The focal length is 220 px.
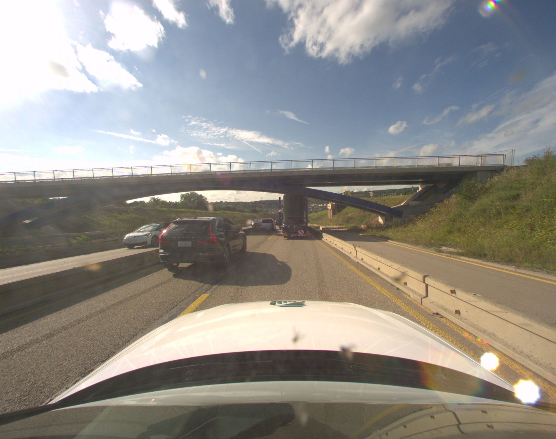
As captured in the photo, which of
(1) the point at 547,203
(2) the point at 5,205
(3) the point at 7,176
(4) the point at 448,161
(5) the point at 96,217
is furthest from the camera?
(5) the point at 96,217

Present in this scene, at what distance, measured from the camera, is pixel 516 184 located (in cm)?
1215

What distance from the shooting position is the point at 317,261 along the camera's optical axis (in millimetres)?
7581

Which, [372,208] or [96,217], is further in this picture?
[96,217]

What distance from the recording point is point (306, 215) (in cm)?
1918

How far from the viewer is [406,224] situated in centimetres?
1927

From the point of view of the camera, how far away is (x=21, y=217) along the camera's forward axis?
3136 centimetres

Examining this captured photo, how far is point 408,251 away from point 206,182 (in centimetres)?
2577

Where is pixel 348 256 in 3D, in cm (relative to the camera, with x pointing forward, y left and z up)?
(840, -276, -145)

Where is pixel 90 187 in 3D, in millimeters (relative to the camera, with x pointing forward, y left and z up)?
(30322, 25373, 4253)

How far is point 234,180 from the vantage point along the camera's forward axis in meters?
29.0

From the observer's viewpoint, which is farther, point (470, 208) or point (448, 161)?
point (448, 161)

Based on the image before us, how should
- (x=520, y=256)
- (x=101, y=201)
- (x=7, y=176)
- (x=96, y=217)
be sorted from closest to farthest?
1. (x=520, y=256)
2. (x=7, y=176)
3. (x=101, y=201)
4. (x=96, y=217)

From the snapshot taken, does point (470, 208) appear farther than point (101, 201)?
No

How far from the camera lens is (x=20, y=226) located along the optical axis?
3667 cm

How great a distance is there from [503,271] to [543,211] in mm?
6769

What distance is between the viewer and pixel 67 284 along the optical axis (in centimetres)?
475

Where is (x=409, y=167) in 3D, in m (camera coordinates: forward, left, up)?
(28.02, -17.33, 6.74)

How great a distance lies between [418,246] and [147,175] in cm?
3222

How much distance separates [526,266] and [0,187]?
47.4 metres

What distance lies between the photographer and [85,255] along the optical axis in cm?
1186

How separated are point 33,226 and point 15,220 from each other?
6.42 meters

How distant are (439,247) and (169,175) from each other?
90.1 ft
